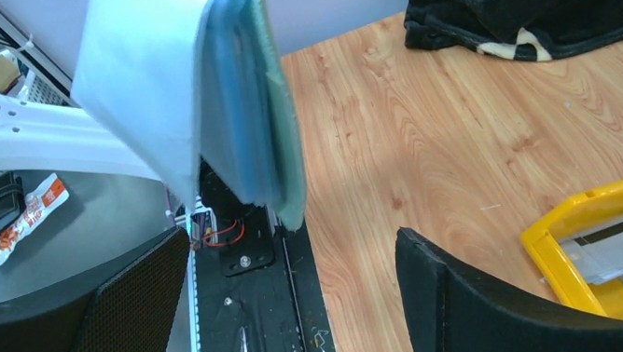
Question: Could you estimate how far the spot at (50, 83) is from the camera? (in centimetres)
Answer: Looks like 65.4 cm.

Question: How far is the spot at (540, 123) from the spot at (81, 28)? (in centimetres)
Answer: I get 67.6 cm.

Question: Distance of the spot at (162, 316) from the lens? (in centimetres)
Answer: About 12.1 cm.

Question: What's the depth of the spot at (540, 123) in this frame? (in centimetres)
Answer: That's 49.6 cm.

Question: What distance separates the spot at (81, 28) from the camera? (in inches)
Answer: About 24.6 in from the camera.

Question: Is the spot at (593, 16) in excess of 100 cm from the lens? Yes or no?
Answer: No

